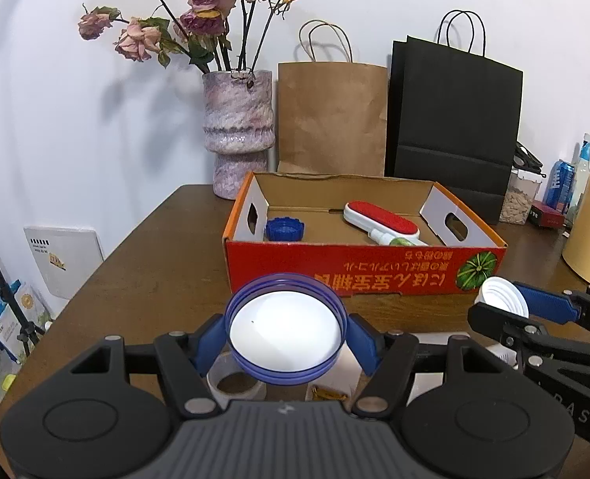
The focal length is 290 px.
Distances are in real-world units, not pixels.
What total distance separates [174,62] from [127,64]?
0.130 metres

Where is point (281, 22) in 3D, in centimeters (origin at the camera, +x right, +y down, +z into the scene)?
(-2.3, -42.8, 46.4)

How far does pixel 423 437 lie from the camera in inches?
1.78

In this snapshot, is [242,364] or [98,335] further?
[98,335]

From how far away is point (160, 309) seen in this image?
28.6 centimetres

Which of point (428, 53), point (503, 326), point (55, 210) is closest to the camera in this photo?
point (503, 326)

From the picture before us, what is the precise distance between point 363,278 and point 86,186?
0.782 metres

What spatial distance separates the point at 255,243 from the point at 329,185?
0.248 metres

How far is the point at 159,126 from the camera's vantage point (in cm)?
58.6

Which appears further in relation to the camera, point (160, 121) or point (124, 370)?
point (160, 121)

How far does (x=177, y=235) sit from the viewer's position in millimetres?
424

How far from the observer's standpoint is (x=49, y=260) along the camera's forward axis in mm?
806

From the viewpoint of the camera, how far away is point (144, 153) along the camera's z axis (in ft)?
2.030

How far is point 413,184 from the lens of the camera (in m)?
0.479

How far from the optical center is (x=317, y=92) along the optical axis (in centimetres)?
48.7

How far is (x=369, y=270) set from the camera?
0.293m

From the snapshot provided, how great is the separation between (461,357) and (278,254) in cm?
21.5

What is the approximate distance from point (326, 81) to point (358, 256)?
1.173 feet

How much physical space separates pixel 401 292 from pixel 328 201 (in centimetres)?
23.0

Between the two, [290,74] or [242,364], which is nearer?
[242,364]

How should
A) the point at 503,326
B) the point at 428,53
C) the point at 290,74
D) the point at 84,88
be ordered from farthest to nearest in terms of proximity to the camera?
the point at 84,88 → the point at 290,74 → the point at 428,53 → the point at 503,326

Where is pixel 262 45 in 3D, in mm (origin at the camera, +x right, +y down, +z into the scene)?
(-62, -387, 490)

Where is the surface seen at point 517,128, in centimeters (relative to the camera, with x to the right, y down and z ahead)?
(42.4, -21.4, 41.1)
